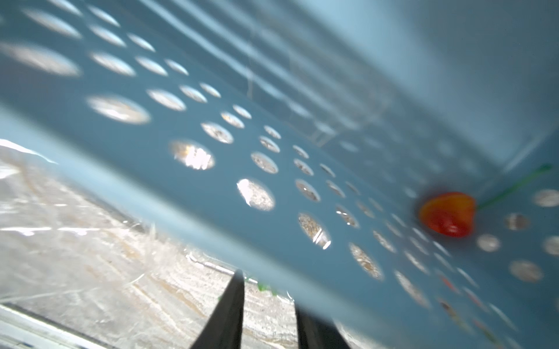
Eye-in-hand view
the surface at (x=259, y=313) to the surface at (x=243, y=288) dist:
3.8 inches
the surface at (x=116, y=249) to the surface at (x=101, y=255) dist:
0.5 inches
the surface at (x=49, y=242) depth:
5.5 inches
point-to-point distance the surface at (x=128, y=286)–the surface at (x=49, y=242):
2.4 inches
